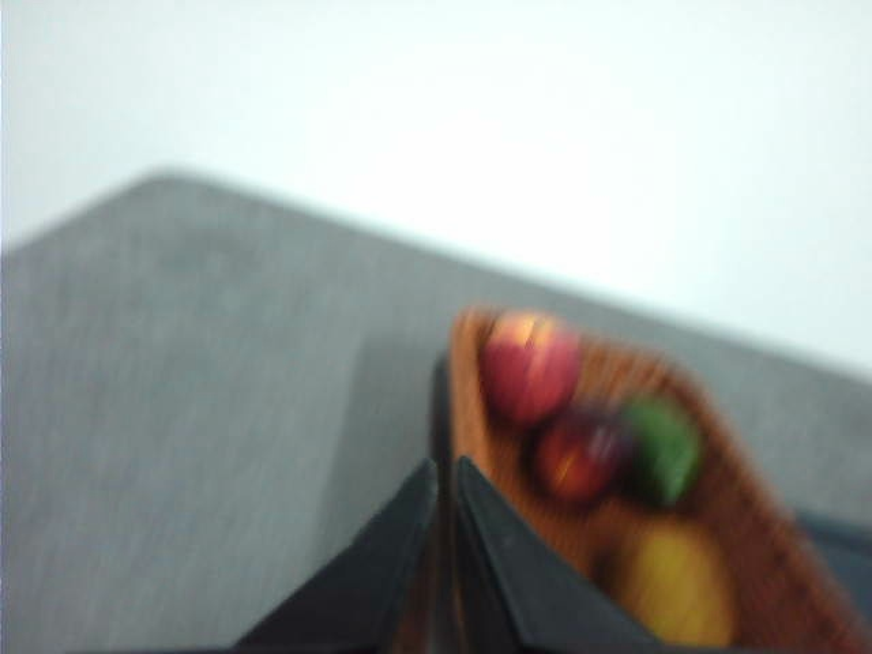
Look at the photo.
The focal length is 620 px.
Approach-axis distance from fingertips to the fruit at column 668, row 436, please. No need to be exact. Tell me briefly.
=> 23 centimetres along the approach axis.
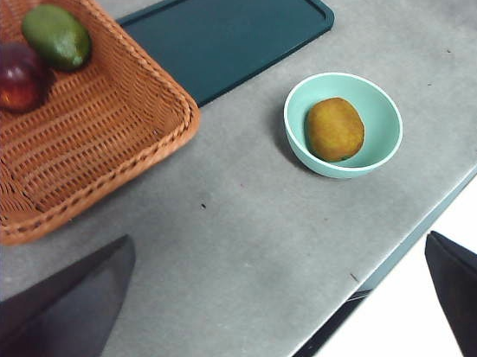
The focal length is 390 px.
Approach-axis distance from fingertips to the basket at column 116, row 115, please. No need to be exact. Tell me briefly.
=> 29 centimetres along the approach axis.
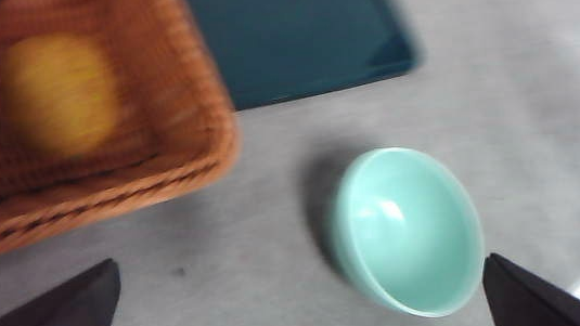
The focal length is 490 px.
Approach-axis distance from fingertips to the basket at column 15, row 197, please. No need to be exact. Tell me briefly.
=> 14 centimetres along the approach axis.
